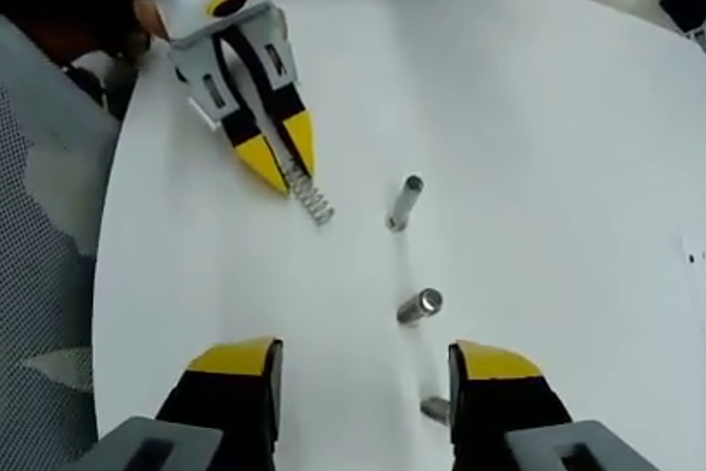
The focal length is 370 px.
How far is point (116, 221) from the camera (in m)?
0.245
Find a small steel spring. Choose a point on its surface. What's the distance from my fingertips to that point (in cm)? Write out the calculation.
Where the fingertips would meet: pixel (368, 353), depth ≈ 12.5 cm
Small steel spring: pixel (311, 197), depth ≈ 26.9 cm
Ahead = object depth - fingertip depth = 26.9 - 12.5 = 14.4 cm
Right of the fingertips ≈ -3.8 cm
Down from the fingertips ≈ -5.4 cm
Distance = sqrt(ahead^2 + right^2 + down^2) = sqrt(14.4^2 + (-3.8)^2 + (-5.4)^2) = 15.8 cm
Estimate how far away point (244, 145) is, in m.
0.242
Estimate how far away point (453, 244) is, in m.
0.267
